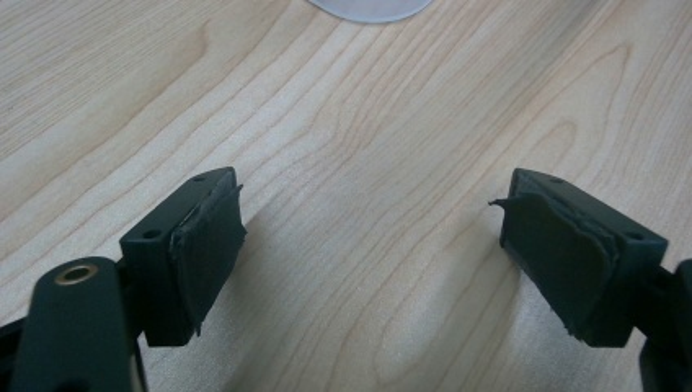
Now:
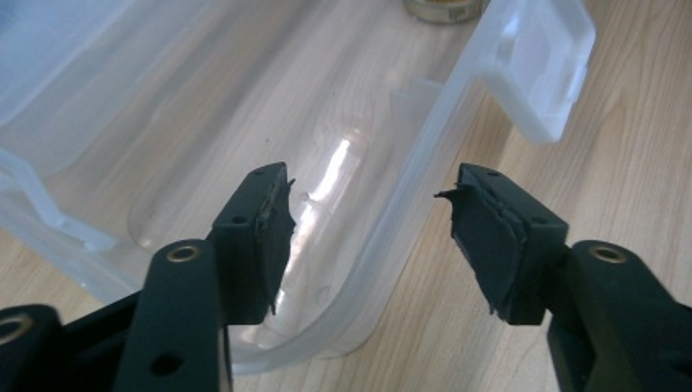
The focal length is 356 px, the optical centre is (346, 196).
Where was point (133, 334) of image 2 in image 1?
on the gripper
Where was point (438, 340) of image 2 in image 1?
[498, 32]
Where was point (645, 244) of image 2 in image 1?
out of view
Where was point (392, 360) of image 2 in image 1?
[440, 38]
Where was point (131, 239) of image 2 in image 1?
out of view
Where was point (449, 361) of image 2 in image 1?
[509, 50]
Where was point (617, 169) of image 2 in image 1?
out of view
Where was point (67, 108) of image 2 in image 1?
out of view
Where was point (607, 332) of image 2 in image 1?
on the gripper
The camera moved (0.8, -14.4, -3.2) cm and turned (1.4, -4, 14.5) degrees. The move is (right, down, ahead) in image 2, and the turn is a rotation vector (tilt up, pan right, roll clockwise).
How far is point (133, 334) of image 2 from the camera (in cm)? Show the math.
Same point in image 1: it moves with the camera, so can't triangulate
Estimated depth ≈ 5.5 cm
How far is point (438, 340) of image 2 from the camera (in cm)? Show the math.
Same point in image 1: (498, 32)
Lens distortion: small
Corrected for the turn = (498, 32) rotated by (-1.4, 4, -14.5) degrees = (480, 2)
Parallax in y = 2 - 340 = -338 px
Pixels from centre = 2 - 196 = -194 px
Depth = (focal length · move down - pixels from centre · move ahead) / parallax = (356 · (-14.4) - (-194) · (-3.2)) / (-338) = (-5126.4 - 620.8) / (-338) = -5747.2 / (-338) = 17.0 cm
